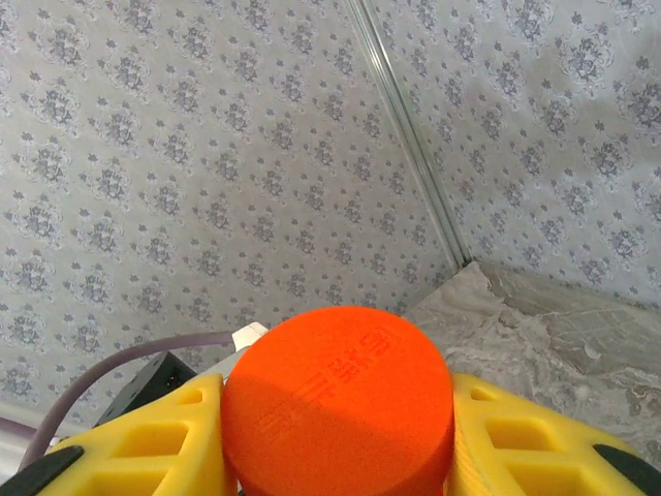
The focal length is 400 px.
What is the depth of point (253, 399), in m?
0.082
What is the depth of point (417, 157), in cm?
84.1
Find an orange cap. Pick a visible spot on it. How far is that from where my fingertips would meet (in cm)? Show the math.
Where the fingertips would meet: pixel (336, 401), depth ≈ 9.3 cm
Orange cap: pixel (336, 403), depth ≈ 8.0 cm
Ahead = object depth - fingertip depth = 8.0 - 9.3 = -1.3 cm
Right of the fingertips ≈ 0.0 cm
Down from the fingertips ≈ -0.5 cm
Straight-line distance = sqrt(ahead^2 + right^2 + down^2) = sqrt((-1.3)^2 + 0.0^2 + (-0.5)^2) = 1.4 cm
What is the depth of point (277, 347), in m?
0.092
